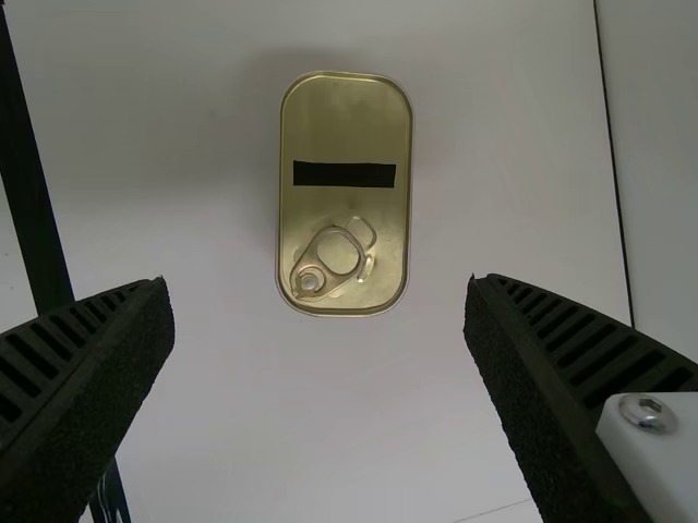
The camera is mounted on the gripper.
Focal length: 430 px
At what distance from the camera does the SPAM tin appear, in cm?
Roughly 18.0 cm
How long is the SPAM tin physically, in cm?
Roughly 10.0 cm
Grasp planning: width of the SPAM tin, in cm?
Roughly 5.5 cm
